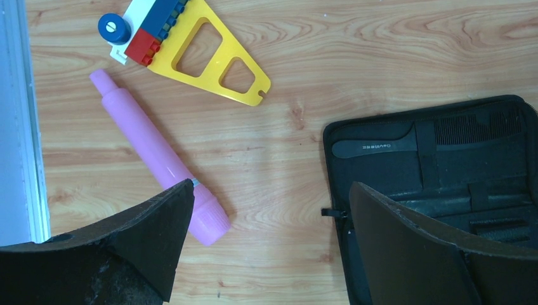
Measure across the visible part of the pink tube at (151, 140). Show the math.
Physical span ~ 23.2 cm
Edge pixels: (103, 70), (219, 238)
Span in the image = sqrt((219 - 103)**2 + (238 - 70)**2) = 204 px
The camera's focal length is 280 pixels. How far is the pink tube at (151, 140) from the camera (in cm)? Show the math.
Distance = focal length * physical span / span in the image = 280 * 23.2 / 204 = 31.8 cm
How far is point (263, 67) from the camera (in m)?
0.315
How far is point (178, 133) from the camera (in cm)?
32.7
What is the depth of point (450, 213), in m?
0.299
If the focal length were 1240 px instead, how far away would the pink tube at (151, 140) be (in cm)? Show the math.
Distance = focal length * physical span / span in the image = 1240 * 23.2 / 204 = 141.0 cm
